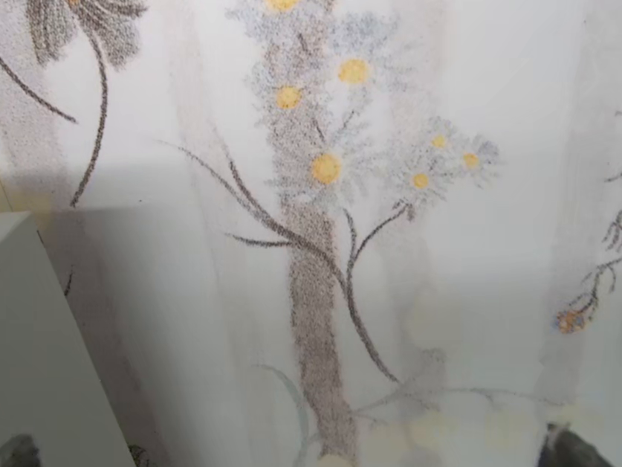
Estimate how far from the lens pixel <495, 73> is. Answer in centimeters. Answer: 27.4 cm
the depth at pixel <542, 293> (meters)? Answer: 0.344 m
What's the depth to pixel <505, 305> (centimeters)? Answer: 35.2 cm
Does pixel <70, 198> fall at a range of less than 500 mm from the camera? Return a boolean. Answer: True
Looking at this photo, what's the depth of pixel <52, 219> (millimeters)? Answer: 358 mm
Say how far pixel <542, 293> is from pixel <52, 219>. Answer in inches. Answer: 13.4 in
